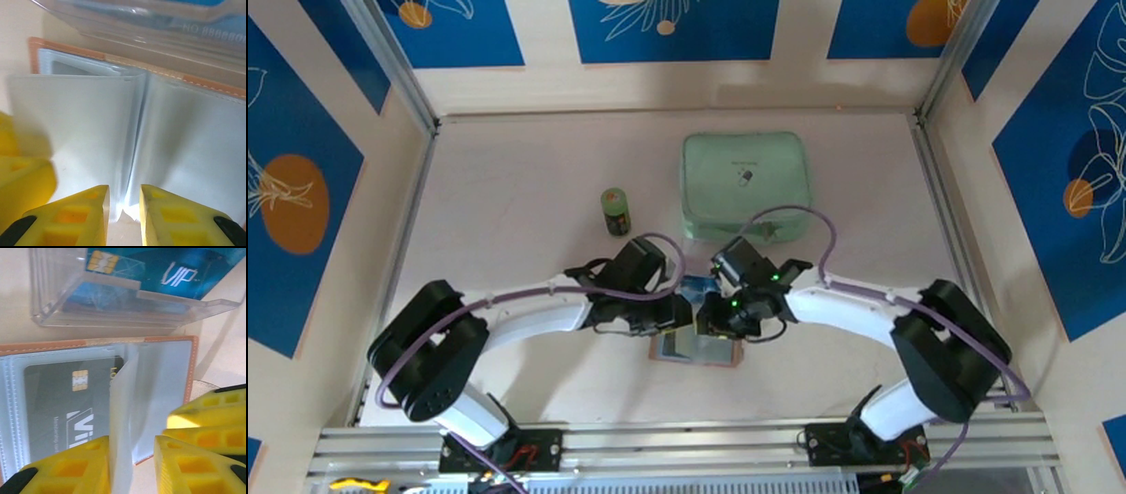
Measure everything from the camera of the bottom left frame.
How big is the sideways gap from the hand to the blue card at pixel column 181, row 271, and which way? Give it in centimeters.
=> 2.4 cm right.
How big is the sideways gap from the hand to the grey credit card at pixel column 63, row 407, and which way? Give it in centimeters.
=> 3.8 cm left.
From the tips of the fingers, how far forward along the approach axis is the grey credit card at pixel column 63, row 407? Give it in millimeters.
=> 21 mm from the fingertips.
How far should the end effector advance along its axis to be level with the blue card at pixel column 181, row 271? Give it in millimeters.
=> 43 mm forward.
